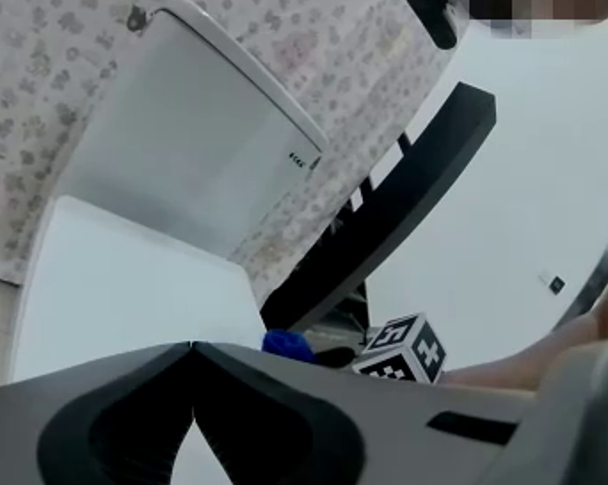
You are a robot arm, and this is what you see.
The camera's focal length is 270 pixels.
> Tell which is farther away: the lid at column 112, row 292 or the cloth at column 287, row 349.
the cloth
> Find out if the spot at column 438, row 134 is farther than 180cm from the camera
no
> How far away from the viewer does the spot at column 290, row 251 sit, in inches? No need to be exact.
Maybe 42in.
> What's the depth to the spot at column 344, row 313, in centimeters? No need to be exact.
The camera is 214cm from the spot at column 344, row 313.
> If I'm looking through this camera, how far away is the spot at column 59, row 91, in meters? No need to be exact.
The camera is 0.29m from the spot at column 59, row 91.
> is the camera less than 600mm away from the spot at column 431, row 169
no
